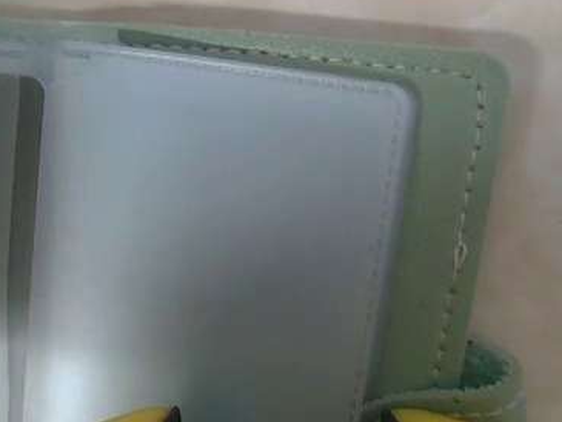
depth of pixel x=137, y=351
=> About 96 mm
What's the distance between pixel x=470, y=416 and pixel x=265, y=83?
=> About 55 mm
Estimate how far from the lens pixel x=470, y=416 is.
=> About 84 mm
